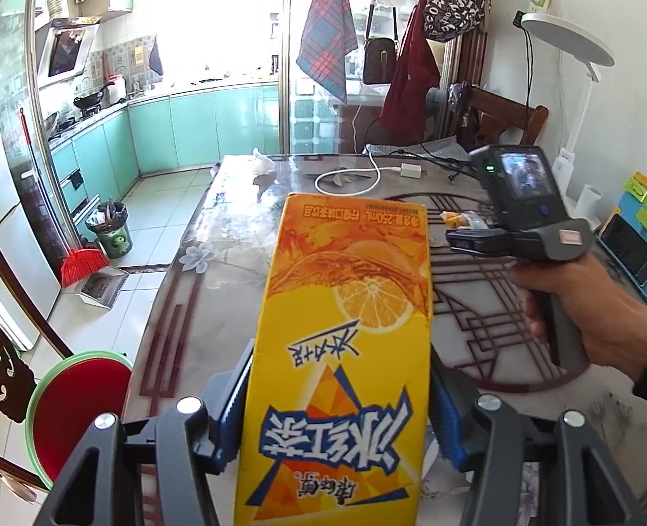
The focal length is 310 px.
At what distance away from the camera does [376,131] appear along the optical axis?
109.9cm

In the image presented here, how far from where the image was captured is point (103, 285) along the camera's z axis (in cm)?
135.1

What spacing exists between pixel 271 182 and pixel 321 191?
0.107 meters

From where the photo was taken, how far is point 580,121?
500 mm

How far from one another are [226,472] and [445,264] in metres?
0.362

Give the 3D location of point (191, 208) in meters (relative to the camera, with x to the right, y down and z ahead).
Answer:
(-0.933, -0.382, 2.005)

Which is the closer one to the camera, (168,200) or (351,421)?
(351,421)

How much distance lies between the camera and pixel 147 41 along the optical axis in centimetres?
204.9

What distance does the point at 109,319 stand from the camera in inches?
48.19

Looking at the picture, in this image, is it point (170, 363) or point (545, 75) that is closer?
point (170, 363)

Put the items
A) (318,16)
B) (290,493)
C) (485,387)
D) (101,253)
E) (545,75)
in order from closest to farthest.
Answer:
1. (290,493)
2. (485,387)
3. (545,75)
4. (318,16)
5. (101,253)

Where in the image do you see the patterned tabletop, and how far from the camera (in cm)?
(203, 272), 38.1 cm

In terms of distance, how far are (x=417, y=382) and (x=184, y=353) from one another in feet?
0.889

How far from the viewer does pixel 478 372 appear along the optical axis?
0.269 m

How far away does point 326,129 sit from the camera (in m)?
1.170

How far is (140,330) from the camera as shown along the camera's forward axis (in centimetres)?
119.4

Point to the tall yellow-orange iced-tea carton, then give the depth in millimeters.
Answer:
(342, 372), 86 millimeters

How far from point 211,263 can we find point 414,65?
94.7 cm

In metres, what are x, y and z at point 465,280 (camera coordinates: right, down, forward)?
(0.188, 0.023, 0.375)
